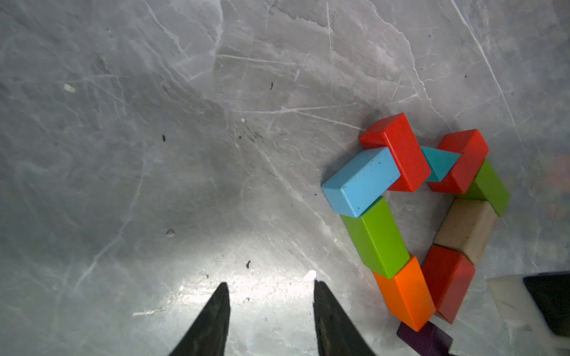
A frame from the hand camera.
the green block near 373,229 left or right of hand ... right
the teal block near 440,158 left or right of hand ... right
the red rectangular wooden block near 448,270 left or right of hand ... right
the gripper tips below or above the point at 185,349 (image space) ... above
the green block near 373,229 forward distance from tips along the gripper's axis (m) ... 0.07
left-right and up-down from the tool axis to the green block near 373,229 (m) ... right: 0.08, down: 0.02
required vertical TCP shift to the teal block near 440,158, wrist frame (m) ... up: 0.02
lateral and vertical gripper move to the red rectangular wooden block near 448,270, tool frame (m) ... right: 0.17, down: 0.08
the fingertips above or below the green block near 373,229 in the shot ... below
